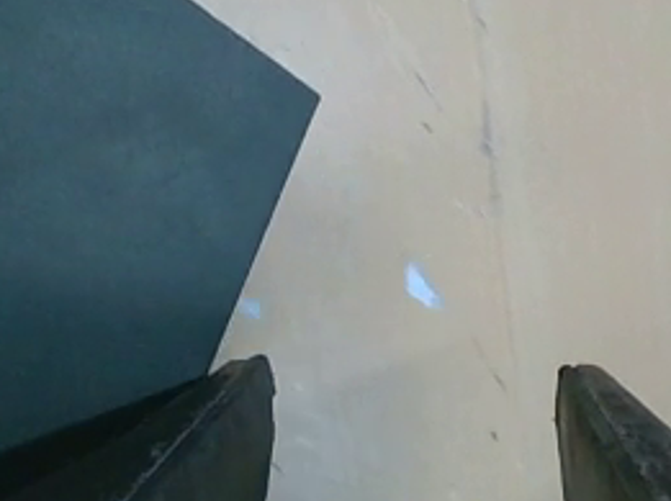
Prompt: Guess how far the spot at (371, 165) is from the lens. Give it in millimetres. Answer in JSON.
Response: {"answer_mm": 190}

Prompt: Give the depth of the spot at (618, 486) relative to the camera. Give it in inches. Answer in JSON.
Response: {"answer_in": 3.6}

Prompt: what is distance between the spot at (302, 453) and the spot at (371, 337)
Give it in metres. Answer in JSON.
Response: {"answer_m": 0.025}

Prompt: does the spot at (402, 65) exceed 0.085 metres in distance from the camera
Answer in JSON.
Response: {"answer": true}

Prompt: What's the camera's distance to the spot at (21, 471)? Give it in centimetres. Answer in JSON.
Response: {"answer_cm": 12.9}

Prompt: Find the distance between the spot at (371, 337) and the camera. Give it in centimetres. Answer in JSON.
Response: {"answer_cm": 18.9}

